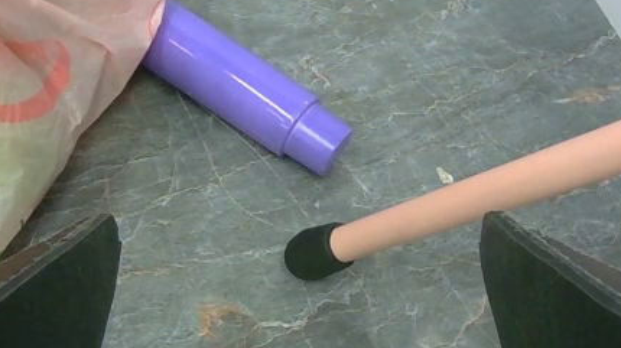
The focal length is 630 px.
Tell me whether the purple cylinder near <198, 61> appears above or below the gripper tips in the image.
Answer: above
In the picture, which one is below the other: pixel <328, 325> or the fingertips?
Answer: pixel <328, 325>
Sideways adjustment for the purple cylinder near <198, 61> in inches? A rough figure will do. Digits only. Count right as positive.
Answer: -2
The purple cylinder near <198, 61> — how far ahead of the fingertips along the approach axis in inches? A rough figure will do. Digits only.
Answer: 5
